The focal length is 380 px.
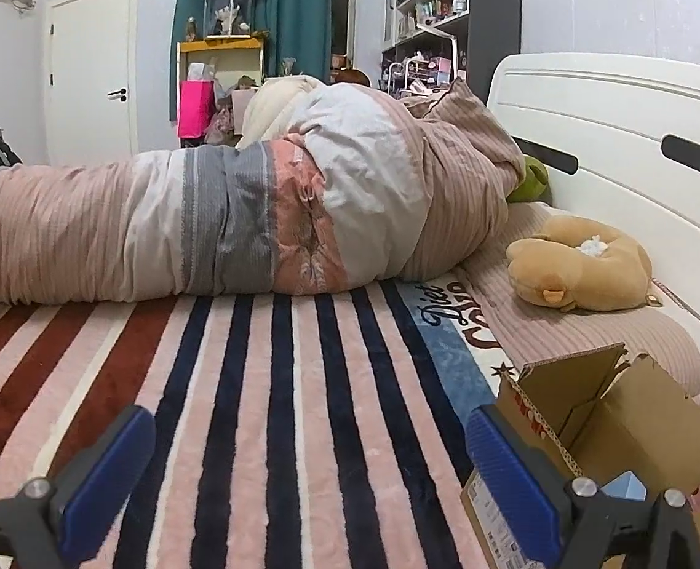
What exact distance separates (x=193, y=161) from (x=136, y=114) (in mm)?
2673

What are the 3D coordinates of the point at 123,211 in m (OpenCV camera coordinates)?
(-0.355, -0.119, 0.512)

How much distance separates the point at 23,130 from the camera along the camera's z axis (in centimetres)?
198.5

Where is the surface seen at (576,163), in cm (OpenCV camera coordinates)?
(65.2, -34.3, 89.5)

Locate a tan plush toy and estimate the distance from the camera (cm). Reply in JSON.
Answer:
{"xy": [584, 269], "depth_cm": 51.3}

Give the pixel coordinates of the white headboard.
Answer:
(651, 159)

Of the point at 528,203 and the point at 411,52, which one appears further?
the point at 411,52

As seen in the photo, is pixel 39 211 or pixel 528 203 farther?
pixel 528 203

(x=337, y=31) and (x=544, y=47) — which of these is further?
(x=337, y=31)

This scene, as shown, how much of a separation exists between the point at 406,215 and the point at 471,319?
0.710ft

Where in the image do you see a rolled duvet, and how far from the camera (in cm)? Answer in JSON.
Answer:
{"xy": [190, 227], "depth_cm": 54.4}

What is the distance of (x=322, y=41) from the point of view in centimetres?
242.8

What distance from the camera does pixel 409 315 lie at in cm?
65.3

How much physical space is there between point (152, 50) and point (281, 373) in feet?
10.032

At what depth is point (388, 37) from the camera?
2394 millimetres

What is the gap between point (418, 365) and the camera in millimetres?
531

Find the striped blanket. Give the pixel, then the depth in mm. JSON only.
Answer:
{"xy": [251, 437], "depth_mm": 383}

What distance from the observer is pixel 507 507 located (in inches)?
3.33

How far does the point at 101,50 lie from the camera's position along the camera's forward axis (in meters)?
2.154

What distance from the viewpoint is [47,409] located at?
34.3cm

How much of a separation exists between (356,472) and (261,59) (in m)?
2.784
